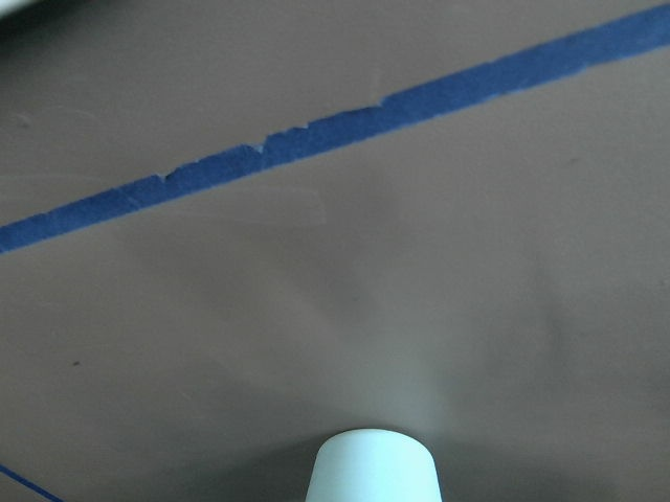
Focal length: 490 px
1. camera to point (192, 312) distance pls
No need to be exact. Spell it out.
Seven inches.
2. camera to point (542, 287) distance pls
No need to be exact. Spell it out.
Six inches.
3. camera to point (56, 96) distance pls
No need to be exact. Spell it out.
Five inches.
